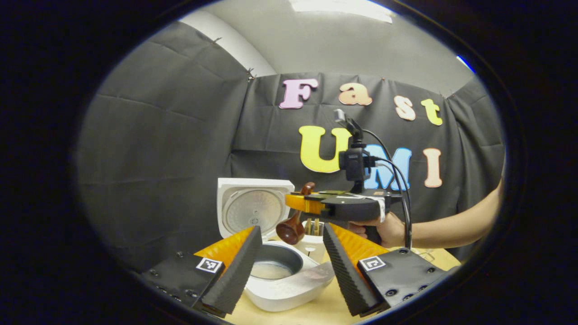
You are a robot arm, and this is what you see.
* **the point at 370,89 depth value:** 870 mm.
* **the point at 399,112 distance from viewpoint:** 781 mm.
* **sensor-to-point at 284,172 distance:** 977 mm.
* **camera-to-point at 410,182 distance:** 725 mm.
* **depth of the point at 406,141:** 757 mm.
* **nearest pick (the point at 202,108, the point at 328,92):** The point at 202,108.
